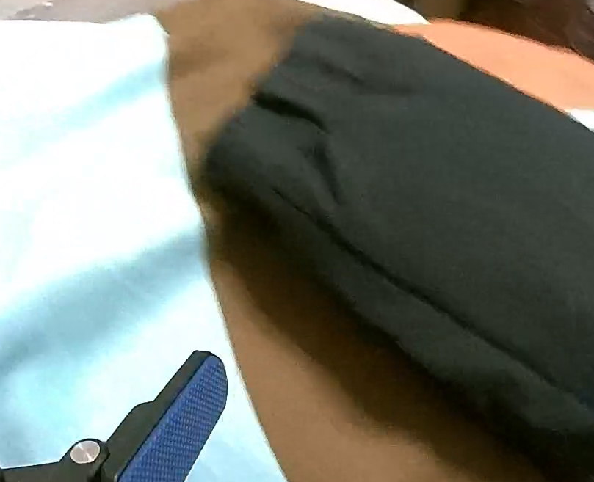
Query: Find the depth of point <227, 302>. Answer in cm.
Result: 20.4cm
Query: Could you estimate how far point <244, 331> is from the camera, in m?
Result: 0.199m
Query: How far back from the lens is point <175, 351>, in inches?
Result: 7.8in
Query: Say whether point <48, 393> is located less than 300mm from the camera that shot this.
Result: yep
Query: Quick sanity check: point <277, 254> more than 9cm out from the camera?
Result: yep
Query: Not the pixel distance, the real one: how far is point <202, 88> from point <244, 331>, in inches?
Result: 5.1in
